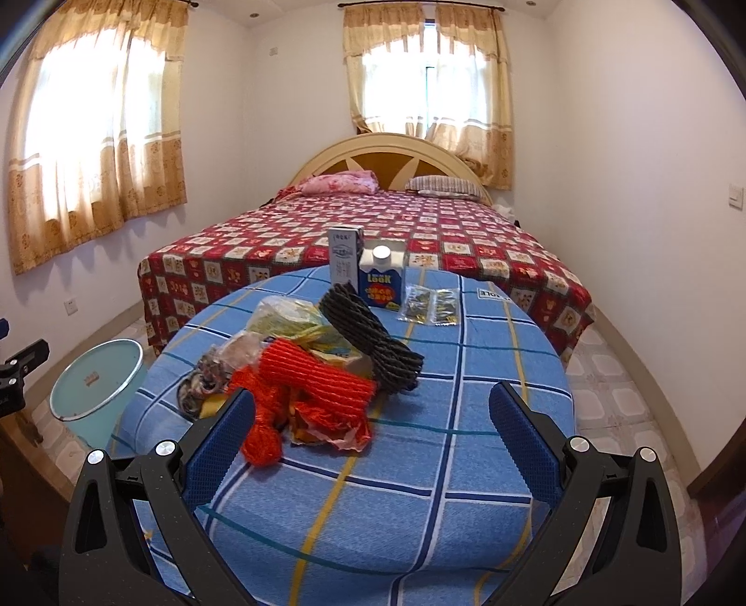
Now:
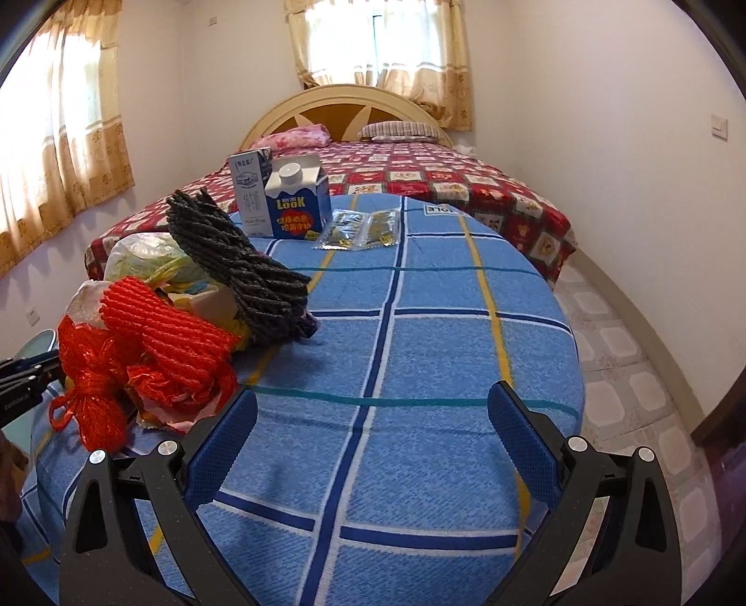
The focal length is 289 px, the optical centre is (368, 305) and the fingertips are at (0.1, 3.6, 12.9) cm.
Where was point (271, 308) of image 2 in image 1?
[403, 373]
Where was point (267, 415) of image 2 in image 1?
[391, 437]
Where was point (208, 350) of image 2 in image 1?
[361, 396]
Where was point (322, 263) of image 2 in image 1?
[406, 333]
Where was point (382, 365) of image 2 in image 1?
[457, 411]
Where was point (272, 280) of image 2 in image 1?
[402, 356]
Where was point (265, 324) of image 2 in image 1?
[398, 382]
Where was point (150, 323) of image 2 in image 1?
[313, 378]
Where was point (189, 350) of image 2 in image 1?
[348, 396]
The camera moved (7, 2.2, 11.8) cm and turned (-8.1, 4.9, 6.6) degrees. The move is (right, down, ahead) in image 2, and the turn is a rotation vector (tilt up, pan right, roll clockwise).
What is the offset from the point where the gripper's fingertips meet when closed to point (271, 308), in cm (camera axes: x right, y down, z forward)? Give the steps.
Match in image 1: (403, 373)
Lens distortion: small
With the camera's turn undone = (403, 373) rotated by (8.1, -4.9, -6.6) degrees = (383, 328)
Parallax in x = 383 - 271 = 112 px
Pixels from centre = 383 - 368 = 15 px
Depth = (focal length * move right - pixels from centre * move ahead) / parallax = (289 * 7 - 15 * 11.8) / 112 = (2023 - 177) / 112 = 1846 / 112 = 16.5 cm
Right of the camera ≈ -5.7 cm
Down from the camera ≈ 0.1 cm
From the fingertips = (right, down, depth) - fingertips = (-5.7, 0.1, 16.5) - (0.1, 3.6, 12.9) = (-5.8, -3.5, 3.6) cm
Is that point where the fingertips would close? no
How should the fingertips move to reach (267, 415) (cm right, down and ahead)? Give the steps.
Match in image 1: (391, 437)
Lens distortion: too large to triangulate
Depth ≈ 15.1 cm
Right of the camera ≈ -5.9 cm
Down from the camera ≈ 6.3 cm
From the fingertips = (right, down, depth) - fingertips = (-5.9, 6.3, 15.1) - (0.1, 3.6, 12.9) = (-6.0, 2.7, 2.2) cm
Is that point where the fingertips would close? no
